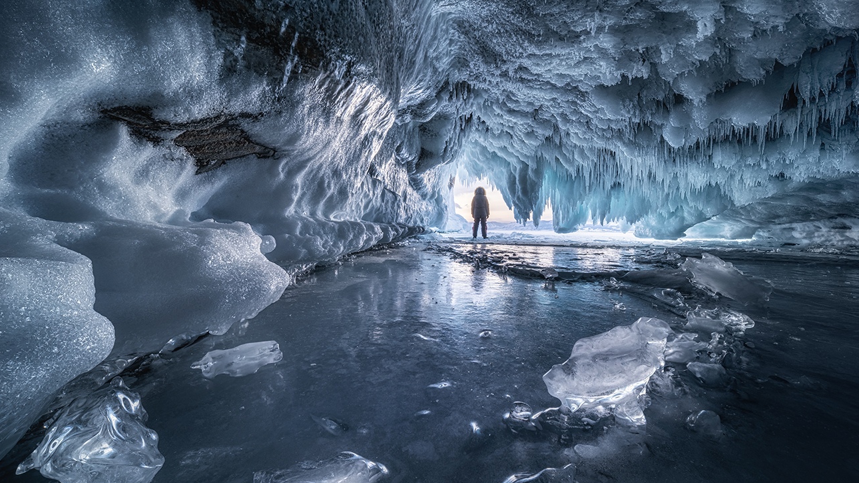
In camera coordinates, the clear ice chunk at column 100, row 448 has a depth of 0.917 m.
